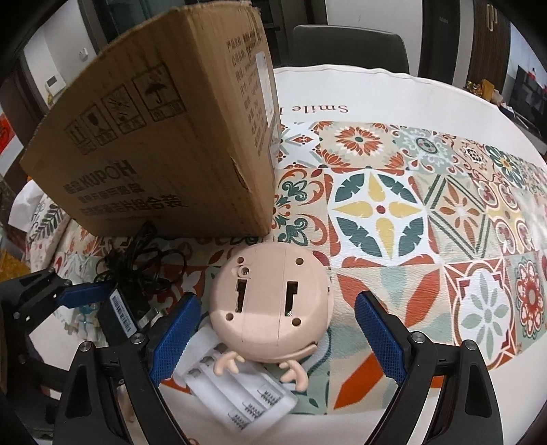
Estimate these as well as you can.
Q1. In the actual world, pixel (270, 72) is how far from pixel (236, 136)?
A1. It's about 11.8 centimeters.

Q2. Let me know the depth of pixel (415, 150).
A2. I'd say 18.6 centimeters.

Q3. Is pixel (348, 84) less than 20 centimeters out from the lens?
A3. no

